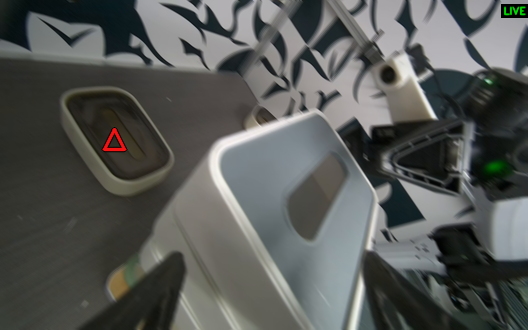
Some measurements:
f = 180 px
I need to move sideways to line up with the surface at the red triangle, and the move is 0.29 m left.
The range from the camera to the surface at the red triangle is 0.34 m.
